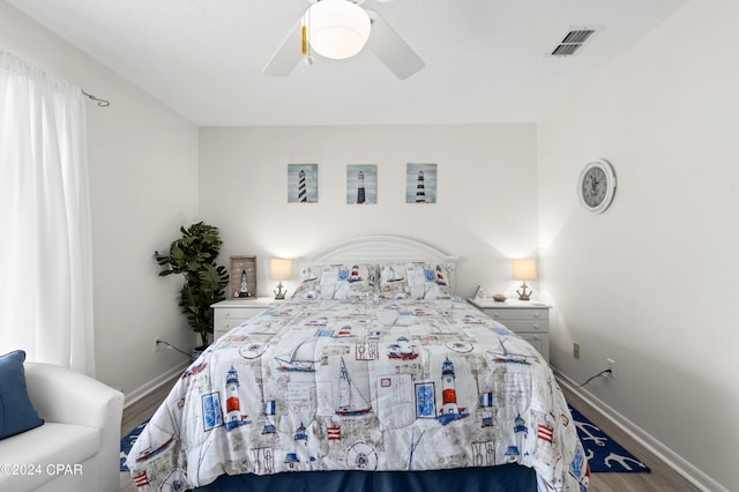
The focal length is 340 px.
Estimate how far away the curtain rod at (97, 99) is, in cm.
248.8
